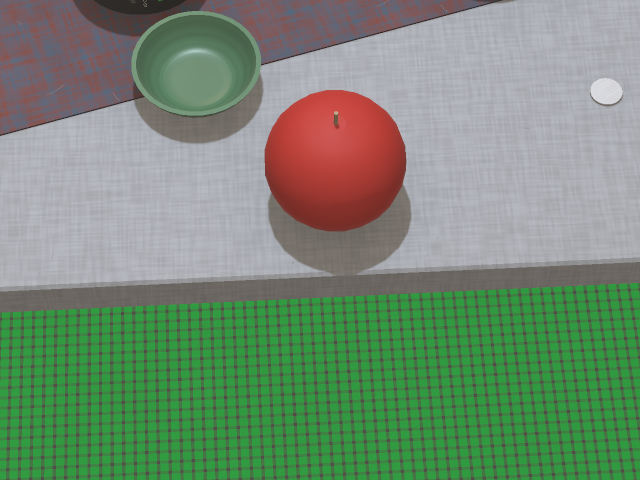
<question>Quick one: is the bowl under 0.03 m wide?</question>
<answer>No.</answer>
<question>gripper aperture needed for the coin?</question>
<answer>Approximately 0.02 m.</answer>
